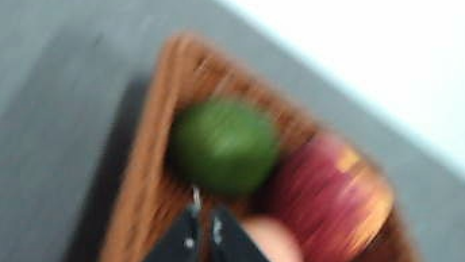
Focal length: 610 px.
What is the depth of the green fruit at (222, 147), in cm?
37.0
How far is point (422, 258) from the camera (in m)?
0.545
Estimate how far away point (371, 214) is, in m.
0.364
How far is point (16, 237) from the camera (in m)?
0.282
